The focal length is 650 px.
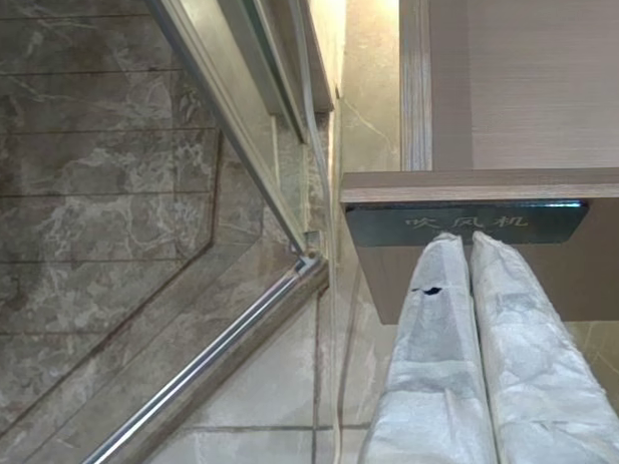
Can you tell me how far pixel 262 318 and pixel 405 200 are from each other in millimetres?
399

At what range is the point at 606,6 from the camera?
472 mm

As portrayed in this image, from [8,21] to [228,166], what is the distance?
0.314 metres

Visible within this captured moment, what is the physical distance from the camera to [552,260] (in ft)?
1.032

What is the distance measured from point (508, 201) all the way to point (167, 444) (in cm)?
48.8

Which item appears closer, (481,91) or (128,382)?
(481,91)

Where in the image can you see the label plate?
(465, 221)

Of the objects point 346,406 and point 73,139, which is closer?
point 346,406

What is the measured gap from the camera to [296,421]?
633 millimetres

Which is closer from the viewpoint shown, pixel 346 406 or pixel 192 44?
pixel 192 44

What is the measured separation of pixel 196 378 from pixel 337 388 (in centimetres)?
13.4

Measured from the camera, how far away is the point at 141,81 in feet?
2.520

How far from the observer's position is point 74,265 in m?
0.700

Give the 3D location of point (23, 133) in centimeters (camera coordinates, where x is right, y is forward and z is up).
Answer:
(-30.1, 76.3, 10.3)

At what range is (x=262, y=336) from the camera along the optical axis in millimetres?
656

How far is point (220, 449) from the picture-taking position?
0.632m

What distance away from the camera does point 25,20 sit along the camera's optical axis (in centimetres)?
81.1

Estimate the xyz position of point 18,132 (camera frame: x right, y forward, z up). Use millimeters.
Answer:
(-307, 765, 104)
